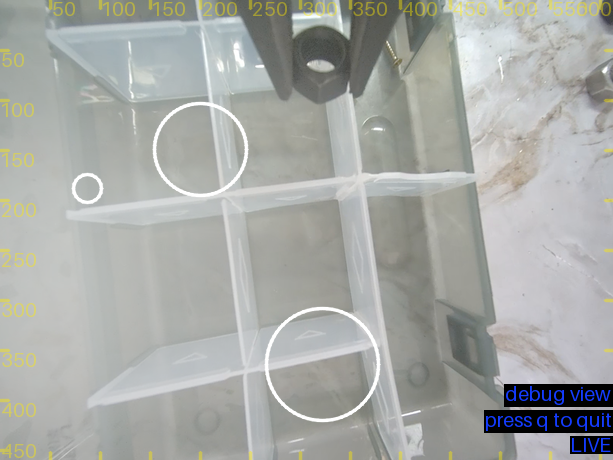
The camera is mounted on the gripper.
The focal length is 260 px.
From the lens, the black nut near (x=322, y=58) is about 90 mm away.
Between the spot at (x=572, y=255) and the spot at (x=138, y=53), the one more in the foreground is the spot at (x=138, y=53).
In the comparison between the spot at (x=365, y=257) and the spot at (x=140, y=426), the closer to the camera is the spot at (x=365, y=257).
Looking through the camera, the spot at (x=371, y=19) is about 61 mm away.
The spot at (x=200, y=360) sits 133 mm from the camera.
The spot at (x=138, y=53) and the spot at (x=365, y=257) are 144 mm apart.
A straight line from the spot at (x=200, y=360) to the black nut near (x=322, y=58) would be 138 mm long.
